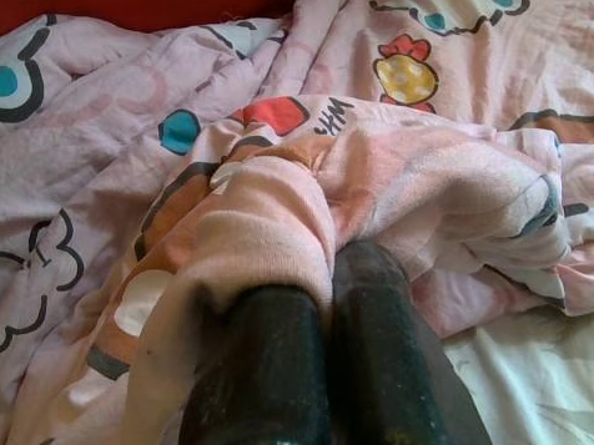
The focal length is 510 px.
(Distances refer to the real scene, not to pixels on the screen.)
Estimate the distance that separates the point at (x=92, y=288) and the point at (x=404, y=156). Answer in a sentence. The distance of the point at (x=92, y=288) from the point at (x=404, y=156) is about 0.30 metres.
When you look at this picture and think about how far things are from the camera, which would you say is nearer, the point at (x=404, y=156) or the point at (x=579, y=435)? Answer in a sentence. When the point at (x=404, y=156) and the point at (x=579, y=435) are compared by distance to the camera, the closer is the point at (x=404, y=156).
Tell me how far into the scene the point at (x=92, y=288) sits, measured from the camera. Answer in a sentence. The camera sees the point at (x=92, y=288) at a depth of 0.34 metres.
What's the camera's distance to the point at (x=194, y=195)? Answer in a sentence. The range from the camera to the point at (x=194, y=195) is 0.34 metres.
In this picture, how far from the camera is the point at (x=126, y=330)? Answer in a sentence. Relative to the camera, the point at (x=126, y=330) sits at a depth of 0.27 metres.
